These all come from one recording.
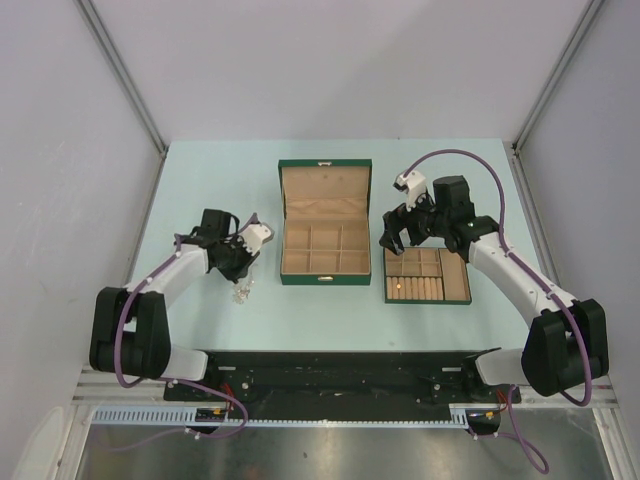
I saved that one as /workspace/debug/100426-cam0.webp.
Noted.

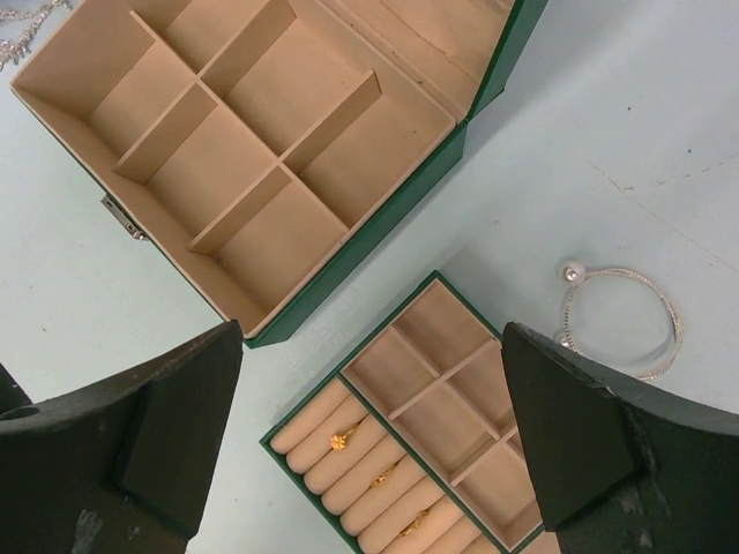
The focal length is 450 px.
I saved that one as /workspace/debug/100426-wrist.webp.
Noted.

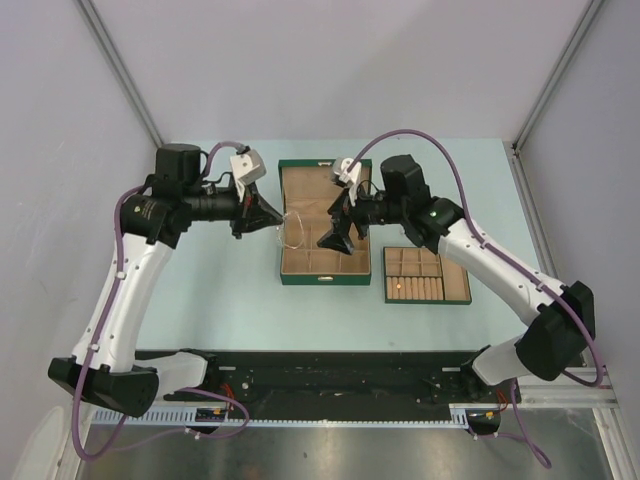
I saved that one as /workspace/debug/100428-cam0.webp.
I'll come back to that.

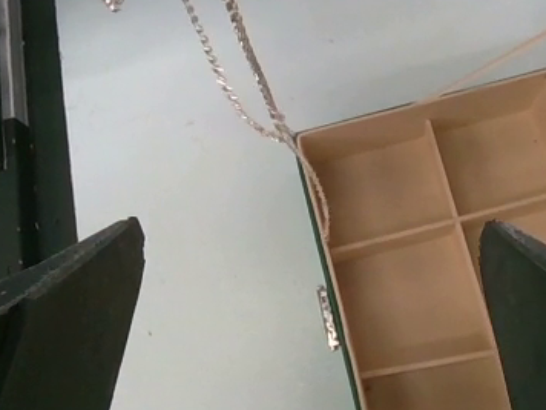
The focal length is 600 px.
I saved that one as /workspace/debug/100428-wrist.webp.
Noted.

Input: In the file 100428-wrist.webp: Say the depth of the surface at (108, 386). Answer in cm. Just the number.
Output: 13.0
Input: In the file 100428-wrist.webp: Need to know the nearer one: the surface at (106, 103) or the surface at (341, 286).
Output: surface at (341, 286)
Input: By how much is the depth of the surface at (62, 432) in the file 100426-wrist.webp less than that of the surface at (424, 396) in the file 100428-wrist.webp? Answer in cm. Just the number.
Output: 30.4
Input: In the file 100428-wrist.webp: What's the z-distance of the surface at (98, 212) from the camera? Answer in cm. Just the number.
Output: 45.0
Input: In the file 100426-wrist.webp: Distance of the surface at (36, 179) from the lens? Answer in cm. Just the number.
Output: 35.0
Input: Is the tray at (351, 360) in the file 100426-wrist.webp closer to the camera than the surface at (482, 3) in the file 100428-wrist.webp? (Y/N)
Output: Y
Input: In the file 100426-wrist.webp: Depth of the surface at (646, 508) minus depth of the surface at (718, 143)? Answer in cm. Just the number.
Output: -20.3
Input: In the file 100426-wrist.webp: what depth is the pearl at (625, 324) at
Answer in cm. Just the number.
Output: 27.7
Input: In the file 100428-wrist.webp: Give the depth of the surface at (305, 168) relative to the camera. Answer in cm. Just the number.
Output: 36.1
